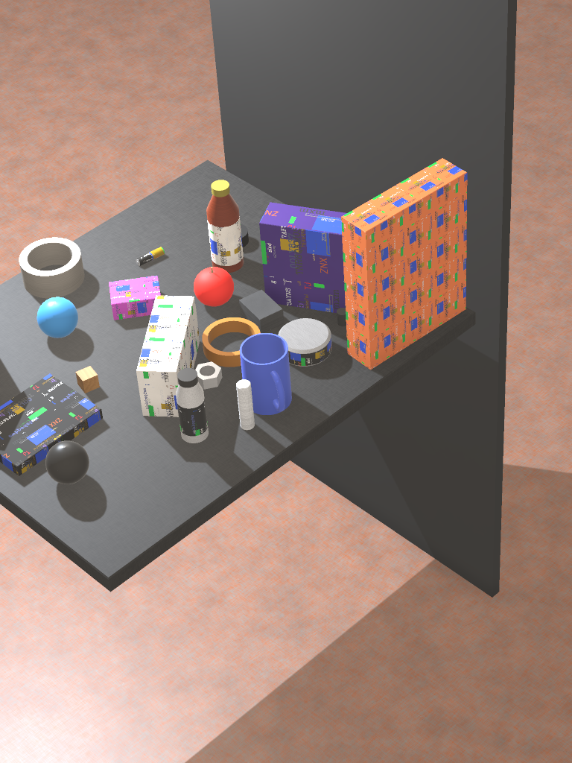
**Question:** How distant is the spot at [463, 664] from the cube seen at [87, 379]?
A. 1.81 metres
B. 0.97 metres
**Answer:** B

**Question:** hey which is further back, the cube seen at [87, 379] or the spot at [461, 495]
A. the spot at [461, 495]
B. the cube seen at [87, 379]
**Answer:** A

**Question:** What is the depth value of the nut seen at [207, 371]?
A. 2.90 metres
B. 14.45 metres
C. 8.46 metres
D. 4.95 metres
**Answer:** A

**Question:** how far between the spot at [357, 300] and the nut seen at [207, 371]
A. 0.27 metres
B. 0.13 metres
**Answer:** A

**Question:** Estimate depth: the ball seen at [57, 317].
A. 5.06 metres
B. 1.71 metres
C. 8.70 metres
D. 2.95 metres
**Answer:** D

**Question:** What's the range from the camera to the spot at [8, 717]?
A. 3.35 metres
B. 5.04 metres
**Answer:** A

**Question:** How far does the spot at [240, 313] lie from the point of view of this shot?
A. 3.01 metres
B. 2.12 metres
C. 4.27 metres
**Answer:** A

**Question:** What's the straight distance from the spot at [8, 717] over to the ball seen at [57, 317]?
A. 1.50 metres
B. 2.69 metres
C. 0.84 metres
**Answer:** C

